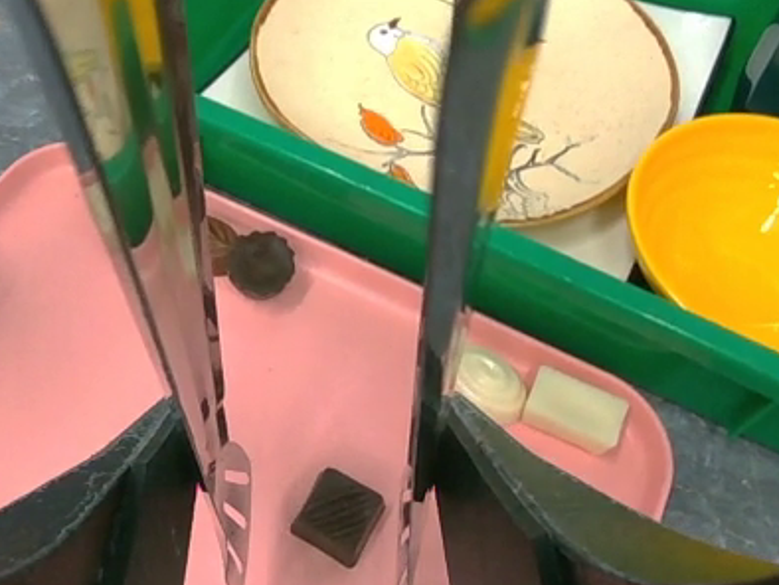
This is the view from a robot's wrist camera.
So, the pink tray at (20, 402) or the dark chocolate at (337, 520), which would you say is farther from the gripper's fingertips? The pink tray
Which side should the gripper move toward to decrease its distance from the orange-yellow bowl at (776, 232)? Right
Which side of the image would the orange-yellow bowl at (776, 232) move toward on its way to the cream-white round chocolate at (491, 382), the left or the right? Left
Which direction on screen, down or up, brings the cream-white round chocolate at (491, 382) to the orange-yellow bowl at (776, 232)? Up
